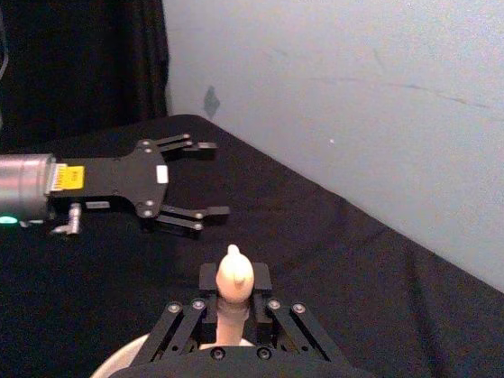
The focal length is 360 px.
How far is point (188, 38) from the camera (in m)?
0.780
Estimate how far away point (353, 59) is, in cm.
44.3
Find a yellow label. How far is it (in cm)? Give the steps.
Location: (67, 178)
Opposite edges: (55, 177), (84, 180)
Apparent size = √((84 − 55)² + (180 − 177)²) = 29 px
True size ≈ 2.4 cm
Distance = focal length × true size ÷ apparent size = 360 × 2.4 ÷ 29 = 29.8 cm
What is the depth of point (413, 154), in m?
0.408
